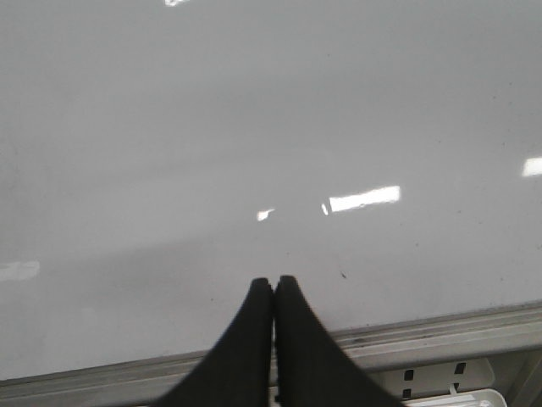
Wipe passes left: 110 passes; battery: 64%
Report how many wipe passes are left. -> 110 passes
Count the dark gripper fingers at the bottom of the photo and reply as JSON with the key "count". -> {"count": 2}
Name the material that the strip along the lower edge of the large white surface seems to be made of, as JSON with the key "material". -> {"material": "metal"}
Depth of the board at <254, 128> from the viewer? No need to be exact. -> 20 centimetres
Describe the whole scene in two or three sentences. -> A large, glossy white surface fills most of the view, with several bright reflections on it. A silvery strip runs along its lower edge, and a pale piece with dark slots shows at the bottom right. The dark fingers of a gripper point up from the bottom centre.
